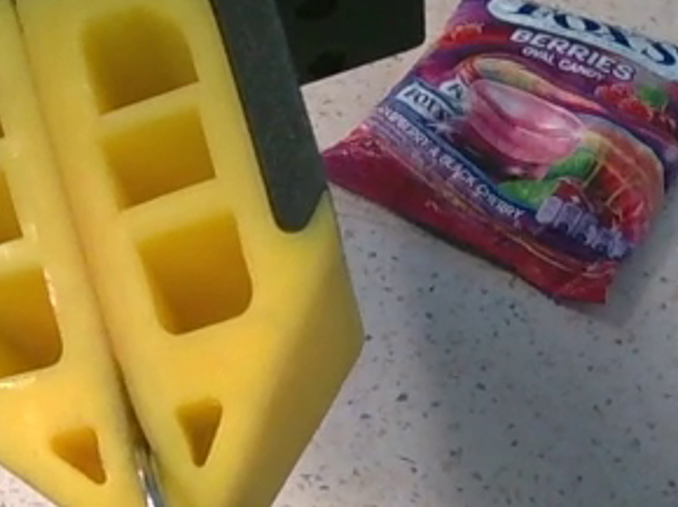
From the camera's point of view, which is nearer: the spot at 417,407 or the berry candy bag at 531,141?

The spot at 417,407

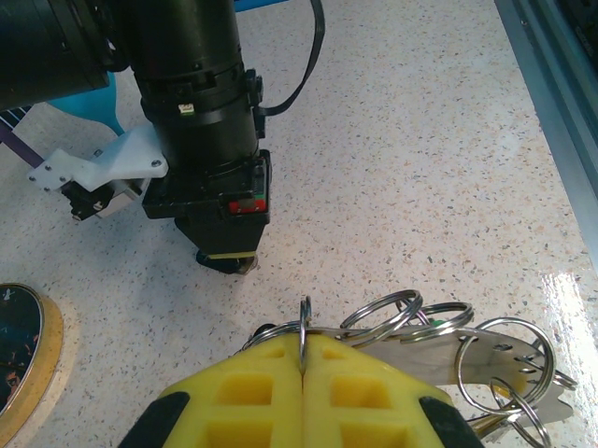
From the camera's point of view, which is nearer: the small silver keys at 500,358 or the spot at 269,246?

The small silver keys at 500,358

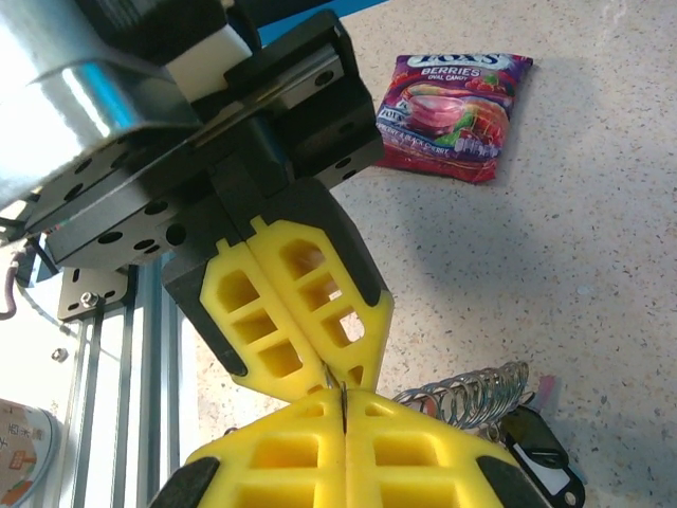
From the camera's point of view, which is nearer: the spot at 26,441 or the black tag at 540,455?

The black tag at 540,455

